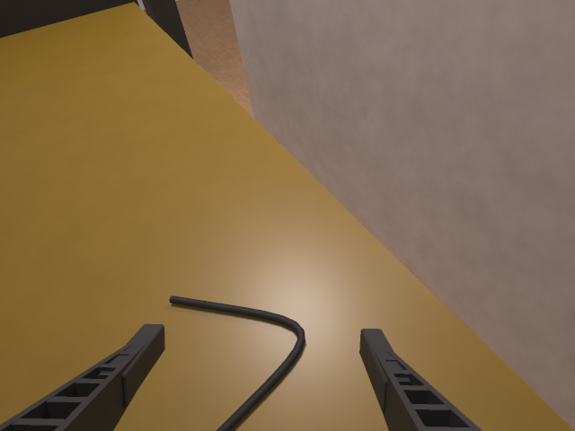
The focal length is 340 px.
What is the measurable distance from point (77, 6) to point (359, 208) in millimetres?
1042

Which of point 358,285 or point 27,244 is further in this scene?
point 27,244

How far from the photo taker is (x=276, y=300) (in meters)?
0.311

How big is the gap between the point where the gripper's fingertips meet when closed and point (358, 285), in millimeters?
171

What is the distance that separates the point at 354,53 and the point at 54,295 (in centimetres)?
71.1

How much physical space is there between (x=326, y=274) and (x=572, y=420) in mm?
708

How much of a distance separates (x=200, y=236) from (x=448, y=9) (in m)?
0.497

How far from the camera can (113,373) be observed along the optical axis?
11.6cm

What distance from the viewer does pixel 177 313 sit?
1.027ft

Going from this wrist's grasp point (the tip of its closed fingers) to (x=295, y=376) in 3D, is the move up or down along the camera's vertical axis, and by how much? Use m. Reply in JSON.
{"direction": "down", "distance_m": 0.067}

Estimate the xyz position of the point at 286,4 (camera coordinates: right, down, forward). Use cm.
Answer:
(-0.4, -56.4, 90.7)

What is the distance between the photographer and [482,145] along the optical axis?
56.9cm

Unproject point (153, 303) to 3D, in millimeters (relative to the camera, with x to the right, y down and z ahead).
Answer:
(-127, 84, 323)

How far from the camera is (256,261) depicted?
34.3cm

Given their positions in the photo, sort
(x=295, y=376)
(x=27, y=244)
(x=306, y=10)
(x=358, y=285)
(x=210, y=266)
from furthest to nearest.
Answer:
(x=306, y=10)
(x=27, y=244)
(x=210, y=266)
(x=358, y=285)
(x=295, y=376)

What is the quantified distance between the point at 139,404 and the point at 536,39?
590 millimetres

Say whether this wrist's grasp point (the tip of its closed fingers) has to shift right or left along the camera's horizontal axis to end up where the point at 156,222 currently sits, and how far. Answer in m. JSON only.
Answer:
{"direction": "left", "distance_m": 0.141}

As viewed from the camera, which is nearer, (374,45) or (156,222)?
(156,222)

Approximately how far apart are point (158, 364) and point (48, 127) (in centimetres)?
50.4

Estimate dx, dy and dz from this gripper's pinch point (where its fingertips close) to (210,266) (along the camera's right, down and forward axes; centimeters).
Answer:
(-6.6, -0.6, 18.6)

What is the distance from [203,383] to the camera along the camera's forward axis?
26.9 cm

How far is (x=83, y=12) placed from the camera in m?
1.030

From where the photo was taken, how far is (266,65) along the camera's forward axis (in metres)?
1.198

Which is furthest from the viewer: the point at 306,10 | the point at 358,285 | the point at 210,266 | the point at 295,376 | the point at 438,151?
the point at 306,10

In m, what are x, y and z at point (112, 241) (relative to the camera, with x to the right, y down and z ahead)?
(-0.197, 0.029, 0.384)

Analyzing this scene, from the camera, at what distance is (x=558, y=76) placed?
0.427m
